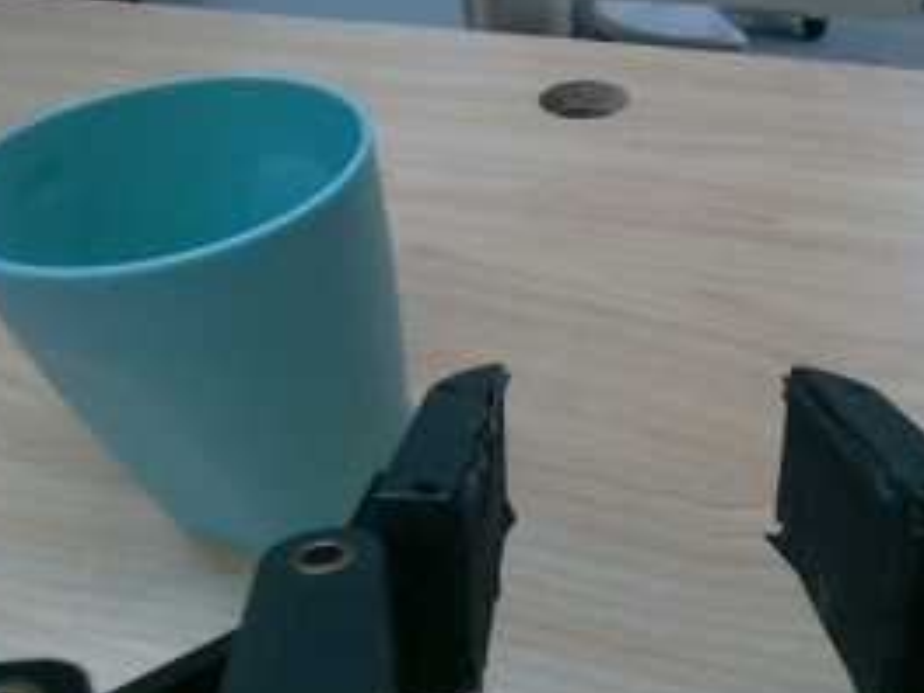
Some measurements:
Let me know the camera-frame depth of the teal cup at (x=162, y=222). 20 cm.
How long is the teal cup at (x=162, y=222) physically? 11 cm.
